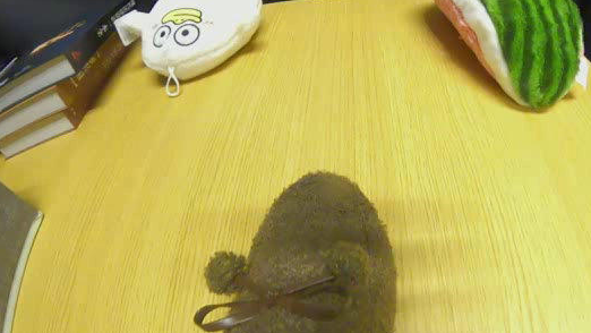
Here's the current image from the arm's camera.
Question: Would the surface at x=189, y=116 be farther from the viewpoint than the surface at x=488, y=291? Yes or no?
Answer: Yes.

Question: Now find how far the table located at x=540, y=269 is from the surface at x=456, y=229.
Answer: 6.8cm.

Question: The surface at x=179, y=158 from the surface at x=360, y=6, distance?
Answer: 41.7cm.

Question: At what distance from the camera does the table located at x=540, y=269 appear?
Answer: 20.0cm.

Question: Estimate depth: the surface at x=360, y=6.
Answer: 56.1cm.

